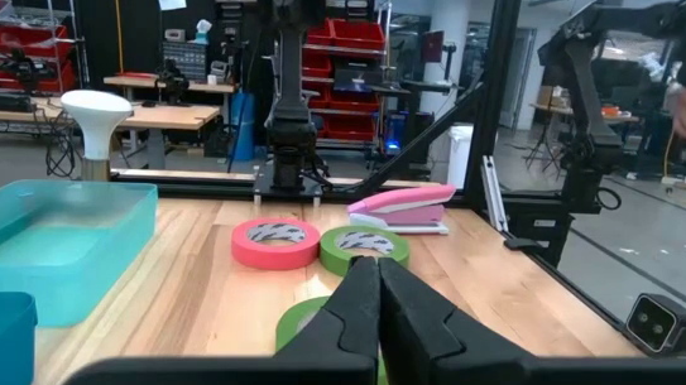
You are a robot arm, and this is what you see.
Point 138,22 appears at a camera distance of 3.43 m.
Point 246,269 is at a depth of 0.50 m.
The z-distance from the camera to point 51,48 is 3.31 m.
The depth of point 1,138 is 3.55 m.
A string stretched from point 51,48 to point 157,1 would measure 0.92 m.
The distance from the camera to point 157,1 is 3.42 m.
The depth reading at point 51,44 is 3.29 m.
